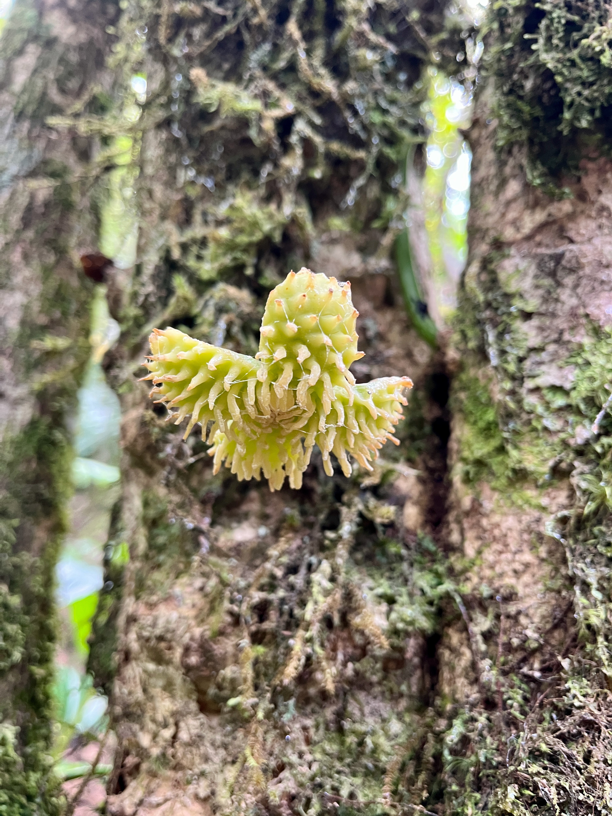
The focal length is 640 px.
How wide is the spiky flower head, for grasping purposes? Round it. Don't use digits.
five centimetres
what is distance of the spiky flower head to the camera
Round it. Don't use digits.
twelve centimetres
